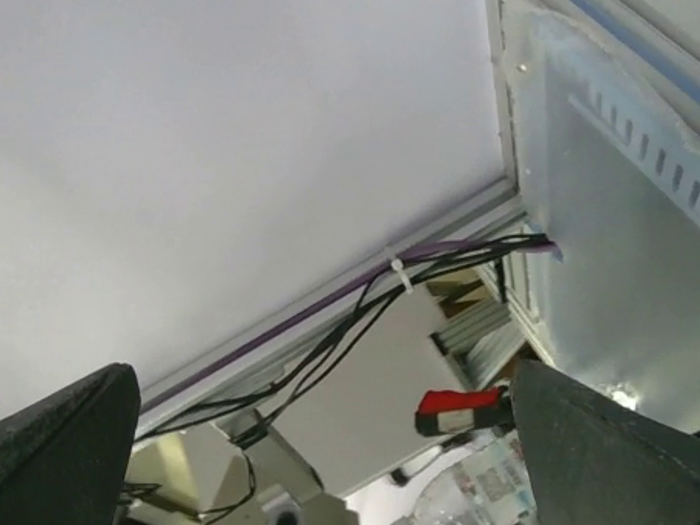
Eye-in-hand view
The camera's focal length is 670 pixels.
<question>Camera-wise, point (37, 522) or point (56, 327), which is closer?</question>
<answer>point (37, 522)</answer>
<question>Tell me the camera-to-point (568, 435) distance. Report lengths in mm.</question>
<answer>117</answer>
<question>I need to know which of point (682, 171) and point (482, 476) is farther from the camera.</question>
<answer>point (482, 476)</answer>
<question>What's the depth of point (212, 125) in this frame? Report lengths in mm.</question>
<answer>371</answer>
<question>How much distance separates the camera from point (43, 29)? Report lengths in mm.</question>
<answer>291</answer>
